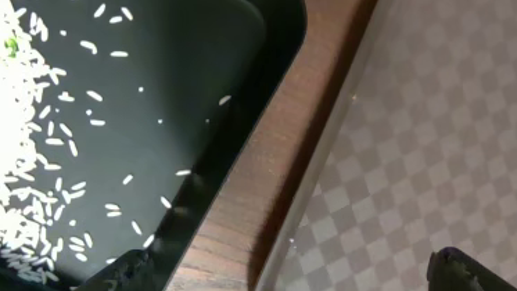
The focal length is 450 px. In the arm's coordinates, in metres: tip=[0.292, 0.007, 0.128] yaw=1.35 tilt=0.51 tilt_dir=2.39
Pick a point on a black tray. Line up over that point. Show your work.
Black tray: pixel (212, 36)
Where the gripper would land: (222, 190)
Offset right in the image: about -0.001 m
Offset up in the image: about 0.069 m
Image right, in the arm's axes = (cos(yaw), sin(yaw)) = (cos(1.35), sin(1.35)) = (0.219, 0.976)
Image up, in the arm's axes = (-sin(yaw), cos(yaw)) = (-0.976, 0.219)
Move = offset right * image right + offset up * image up = -0.001 * (0.219, 0.976) + 0.069 * (-0.976, 0.219) = (-0.068, 0.014) m
New position = tip + move = (0.292, 0.007) + (-0.068, 0.014) = (0.224, 0.021) m
Length of the move = sqrt((-0.068)^2 + 0.014^2) = 0.069 m
Lined up already (within 0.02 m)? 0.069 >= 0.02, so no
